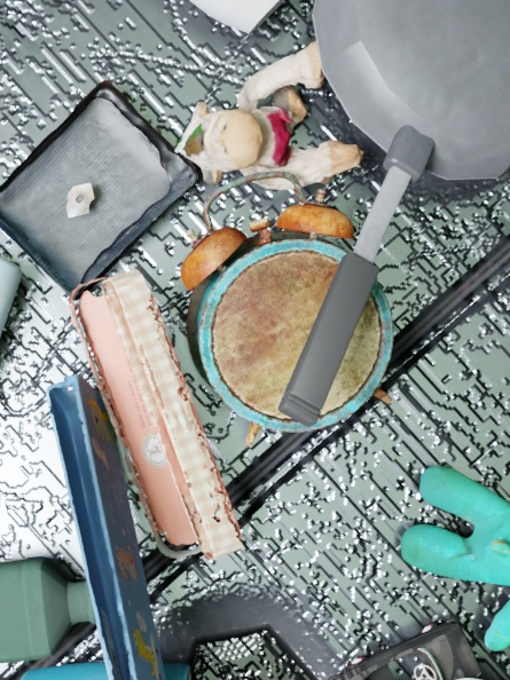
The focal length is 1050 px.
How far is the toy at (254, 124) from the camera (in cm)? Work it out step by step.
Edges: (176, 149), (323, 75)
Physical size: about 10.1 cm
Size in the image = sqrt((323 - 176)^2 + (149 - 75)^2) = 165 px
Depth = focal length * physical size / size in the image = 1050 * 10.1 / 165 = 64.3 cm
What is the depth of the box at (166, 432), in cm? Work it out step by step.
Edges: (106, 278), (212, 559)
Physical size: about 18.5 cm
Size in the image = sqrt((212 - 106)^2 + (559 - 278)^2) = 300 px
Depth = focal length * physical size / size in the image = 1050 * 18.5 / 300 = 64.8 cm
